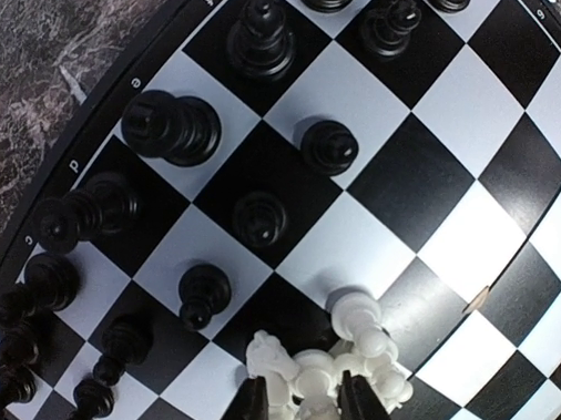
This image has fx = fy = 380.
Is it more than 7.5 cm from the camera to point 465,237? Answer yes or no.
yes
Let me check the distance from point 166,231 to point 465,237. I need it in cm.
Looks like 9 cm.
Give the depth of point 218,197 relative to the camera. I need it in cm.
I'd estimate 11 cm.
